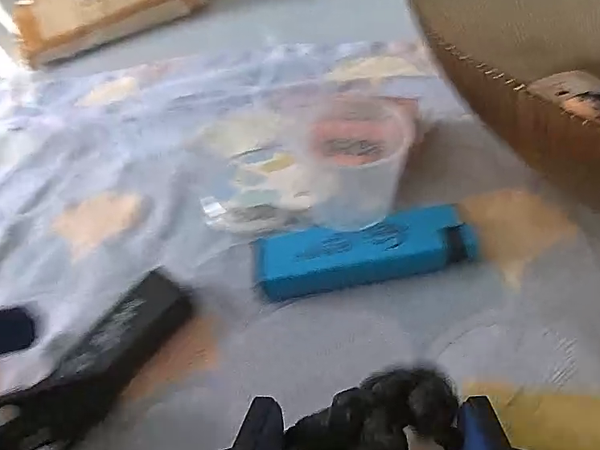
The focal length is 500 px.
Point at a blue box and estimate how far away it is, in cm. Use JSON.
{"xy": [420, 241], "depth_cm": 17.6}
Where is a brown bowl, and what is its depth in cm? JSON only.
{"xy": [509, 16], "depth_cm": 25.0}
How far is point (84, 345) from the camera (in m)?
0.159
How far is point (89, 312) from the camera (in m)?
0.184
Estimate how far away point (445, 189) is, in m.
0.210
